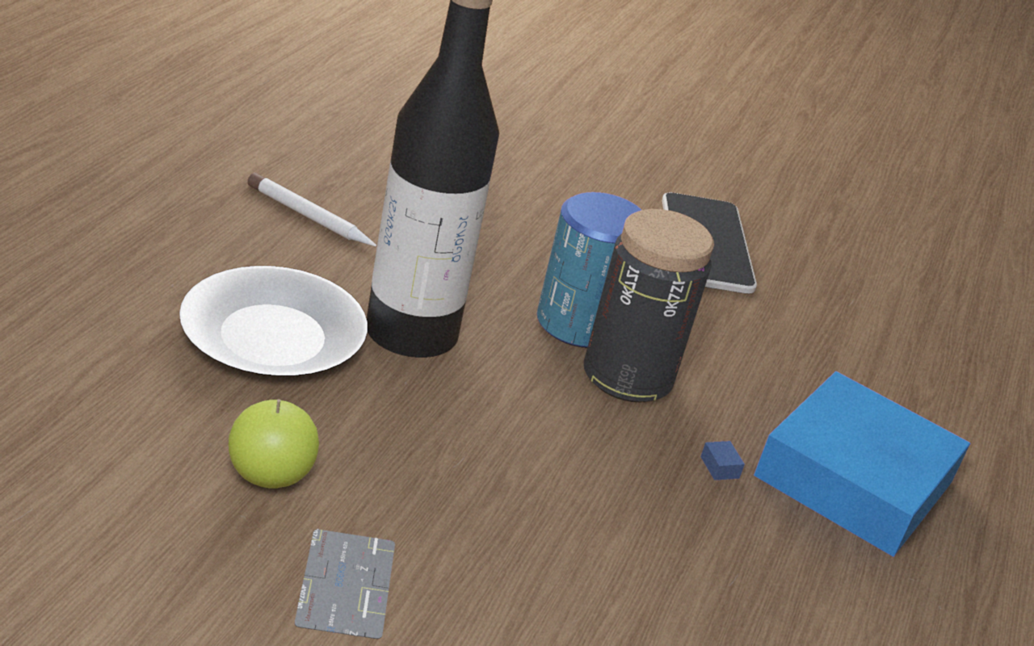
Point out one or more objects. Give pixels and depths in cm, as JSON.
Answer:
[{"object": "can", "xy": [580, 264], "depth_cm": 110.1}, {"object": "marker", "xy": [307, 208], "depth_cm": 122.4}]

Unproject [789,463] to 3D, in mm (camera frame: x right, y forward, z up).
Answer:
(201, 1026, -104)

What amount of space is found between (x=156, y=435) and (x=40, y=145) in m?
0.41

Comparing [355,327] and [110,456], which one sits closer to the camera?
[110,456]

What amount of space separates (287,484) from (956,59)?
1.28 m

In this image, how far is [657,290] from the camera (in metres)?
1.03

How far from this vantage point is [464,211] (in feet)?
3.36

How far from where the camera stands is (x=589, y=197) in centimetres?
112.8

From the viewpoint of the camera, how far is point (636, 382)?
3.541 feet

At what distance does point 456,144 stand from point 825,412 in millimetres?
349

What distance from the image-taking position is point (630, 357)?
1068 mm

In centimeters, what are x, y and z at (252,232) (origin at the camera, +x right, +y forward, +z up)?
(-22.8, 119.6, 7.8)

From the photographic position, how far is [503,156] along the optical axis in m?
1.40

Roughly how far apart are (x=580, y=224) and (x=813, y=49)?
2.719 ft

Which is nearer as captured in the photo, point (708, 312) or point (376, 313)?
point (376, 313)

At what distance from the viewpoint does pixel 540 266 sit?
48.73 inches

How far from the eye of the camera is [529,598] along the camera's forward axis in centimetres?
90.2

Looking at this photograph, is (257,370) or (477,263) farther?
(477,263)
